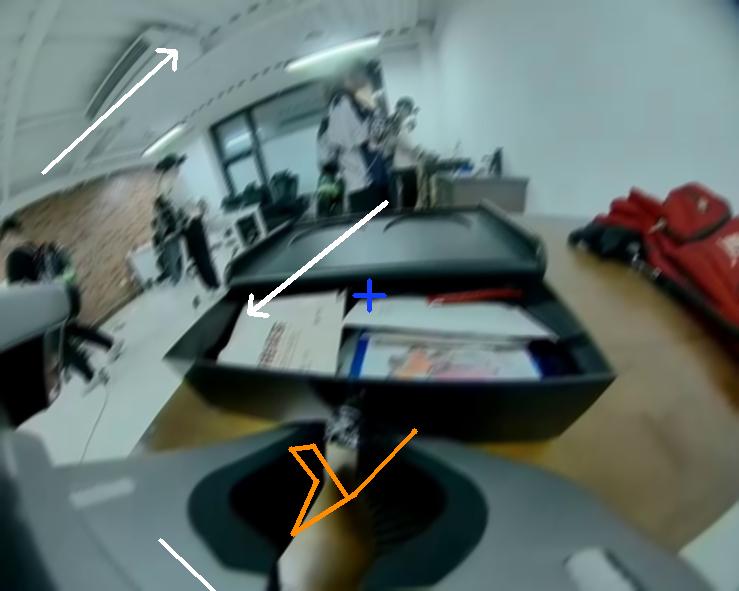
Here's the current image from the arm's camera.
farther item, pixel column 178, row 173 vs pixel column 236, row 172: pixel column 236, row 172
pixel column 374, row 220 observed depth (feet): 0.8
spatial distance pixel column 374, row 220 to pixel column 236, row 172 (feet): 15.8
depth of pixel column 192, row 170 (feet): 11.3
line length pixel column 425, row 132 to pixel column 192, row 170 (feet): 14.3
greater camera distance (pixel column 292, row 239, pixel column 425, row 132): pixel column 425, row 132
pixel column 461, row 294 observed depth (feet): 0.5
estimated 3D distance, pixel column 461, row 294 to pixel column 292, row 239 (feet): 0.6
